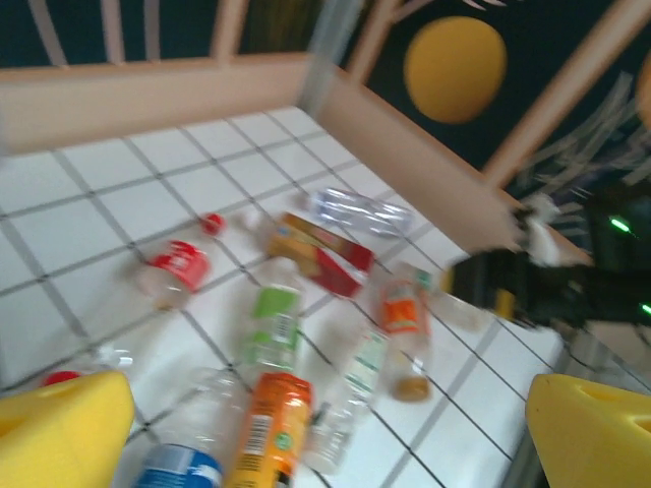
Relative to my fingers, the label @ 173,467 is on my left.
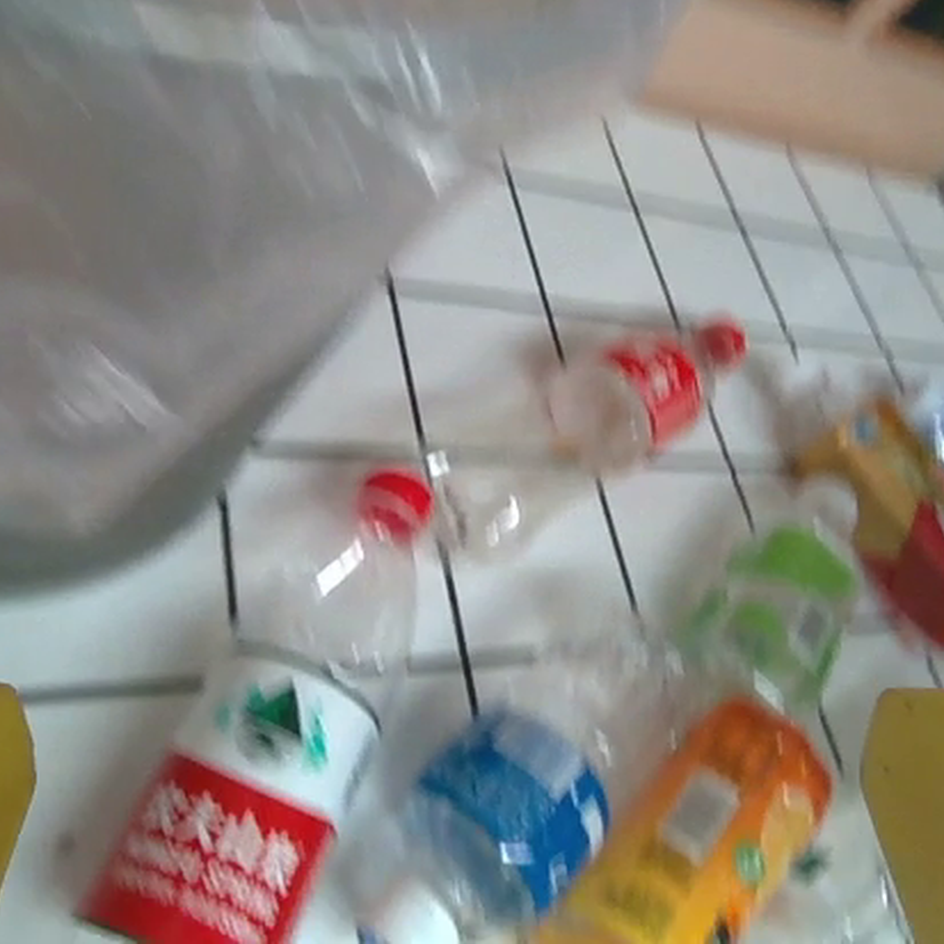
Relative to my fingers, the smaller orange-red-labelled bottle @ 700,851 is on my right.
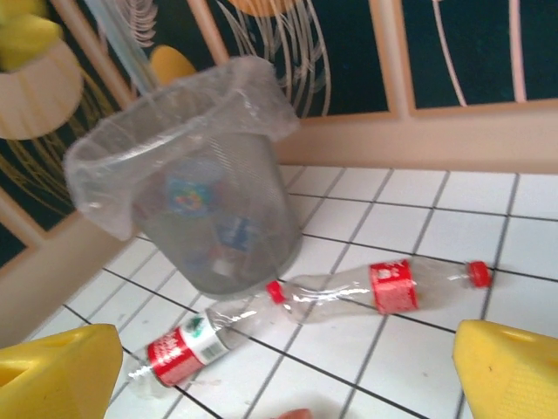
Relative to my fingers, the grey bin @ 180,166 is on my left.
